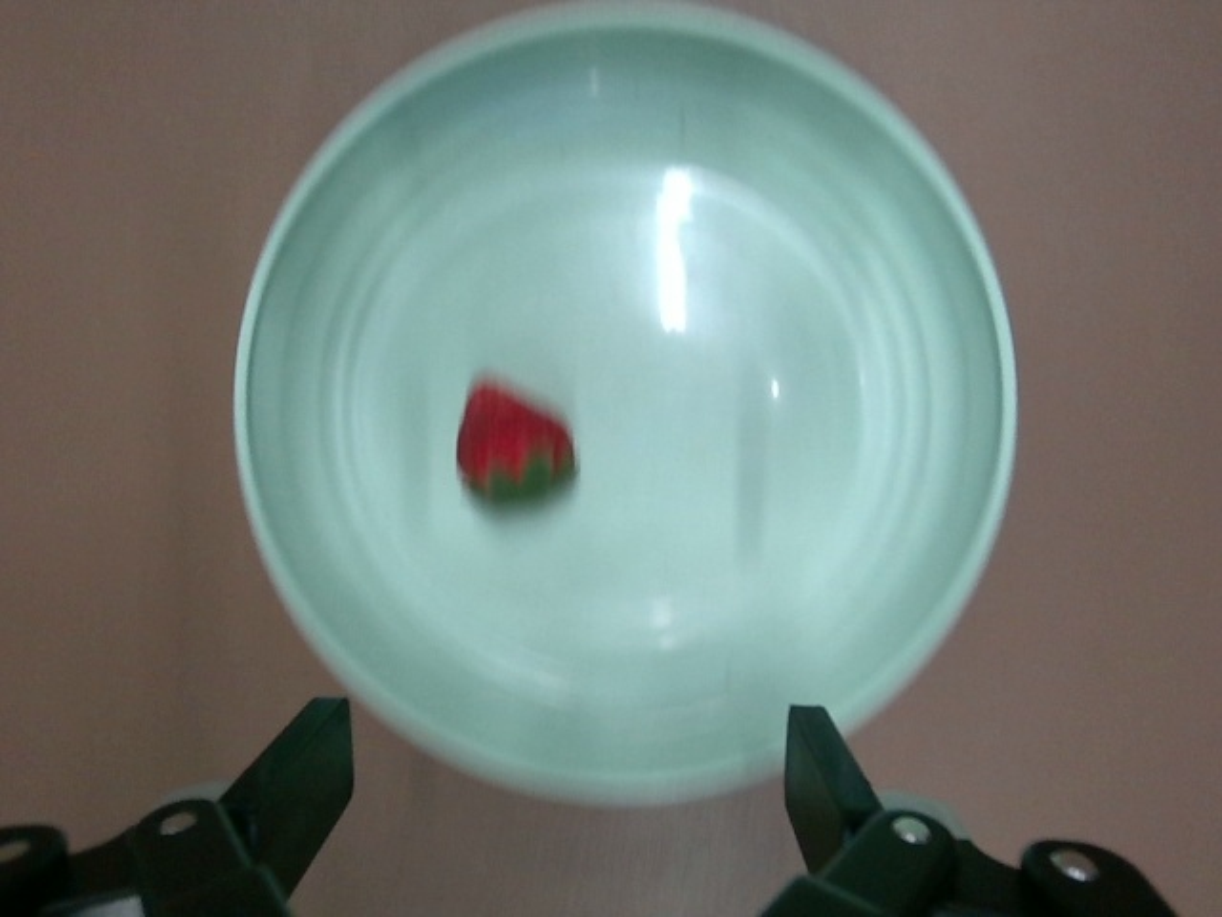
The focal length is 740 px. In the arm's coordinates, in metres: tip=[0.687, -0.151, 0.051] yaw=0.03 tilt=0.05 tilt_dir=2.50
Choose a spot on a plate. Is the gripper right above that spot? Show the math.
Plate: pixel (917, 247)
Spot straight below the gripper: (586, 679)
Offset right in the picture ≈ 0.090 m
Offset up in the picture ≈ 0.116 m
Picture right, in the arm's axes = (cos(yaw), sin(yaw)) = (cos(0.03), sin(0.03)) = (1.000, 0.030)
Picture up, in the arm's axes = (-sin(yaw), cos(yaw)) = (-0.030, 1.000)
Move = offset right * picture right + offset up * picture up = 0.090 * (1.000, 0.030) + 0.116 * (-0.030, 1.000) = (0.087, 0.119) m
Goal = tip + move = (0.687, -0.151) + (0.087, 0.119) = (0.774, -0.032) m
Length of the move = sqrt(0.087^2 + 0.119^2) = 0.147 m
Lined up (within 0.02 m)? 0.147 >= 0.02, so no
